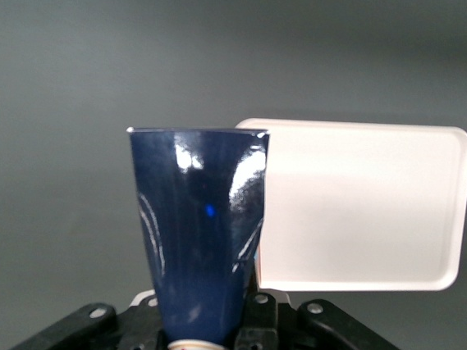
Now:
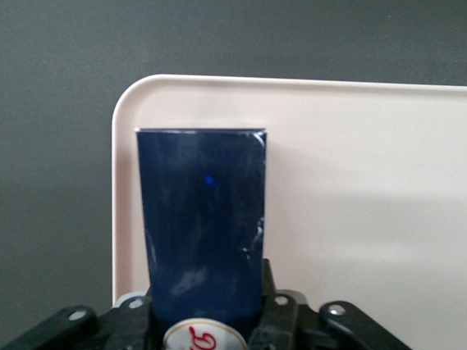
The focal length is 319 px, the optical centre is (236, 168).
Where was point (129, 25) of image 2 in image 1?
[196, 77]
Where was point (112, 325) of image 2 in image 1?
on the gripper
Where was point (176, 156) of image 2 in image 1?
moved
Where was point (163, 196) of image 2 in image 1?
moved
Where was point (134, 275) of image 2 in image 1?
hidden
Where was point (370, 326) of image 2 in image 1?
on the gripper
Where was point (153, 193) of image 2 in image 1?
moved
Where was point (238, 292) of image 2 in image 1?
moved
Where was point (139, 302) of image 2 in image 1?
on the gripper
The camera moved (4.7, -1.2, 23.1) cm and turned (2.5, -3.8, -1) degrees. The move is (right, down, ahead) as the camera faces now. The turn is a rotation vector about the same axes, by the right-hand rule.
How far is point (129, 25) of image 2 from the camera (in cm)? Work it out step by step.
Match in image 1: (196, 77)
Lens distortion: small
Corrected for the turn = (196, 77) rotated by (-2.5, 3.8, 1) degrees = (219, 92)
Disparity in x = 219 - 129 = 90 px
Pixels from centre = 219 - 236 = -17 px
Depth = (focal length × move right - pixels from centre × move ahead) / disparity = (319 × 4.7 - (-17) × 23.1) / 90 = (1499.3 - (-392.7)) / 90 = 1892 / 90 = 21.0 cm
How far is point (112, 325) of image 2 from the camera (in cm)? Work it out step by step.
Match in image 1: it moves with the camera, so can't triangulate
Depth by eye ≈ 10.5 cm
